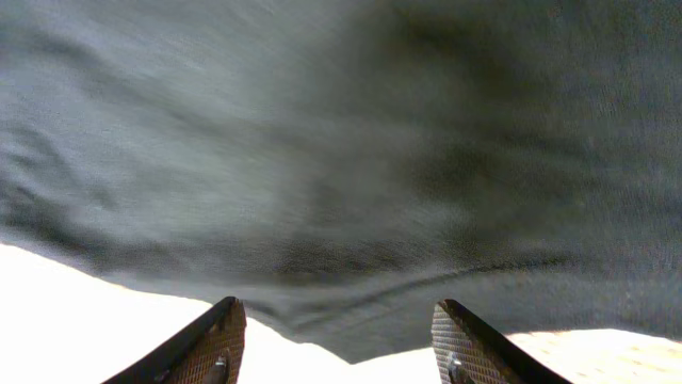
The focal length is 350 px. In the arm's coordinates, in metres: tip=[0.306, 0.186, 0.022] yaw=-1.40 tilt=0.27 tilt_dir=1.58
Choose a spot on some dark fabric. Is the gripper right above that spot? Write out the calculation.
Dark fabric: at (342, 160)
Going straight down, the gripper lands at: (361, 256)
Offset right in the picture ≈ -0.007 m
Offset up in the picture ≈ 0.035 m
Picture right, in the arm's axes = (cos(yaw), sin(yaw)) = (cos(-1.40), sin(-1.40)) = (0.170, -0.985)
Picture up, in the arm's axes = (-sin(yaw), cos(yaw)) = (0.985, 0.170)
Move = offset right * picture right + offset up * picture up = -0.007 * (0.170, -0.985) + 0.035 * (0.985, 0.170) = (0.033, 0.013) m
Goal = tip + move = (0.306, 0.186) + (0.033, 0.013) = (0.339, 0.199) m
Distance to move = sqrt(0.033^2 + 0.013^2) = 0.035 m
Lined up (within 0.02 m)? 0.035 >= 0.02, so no
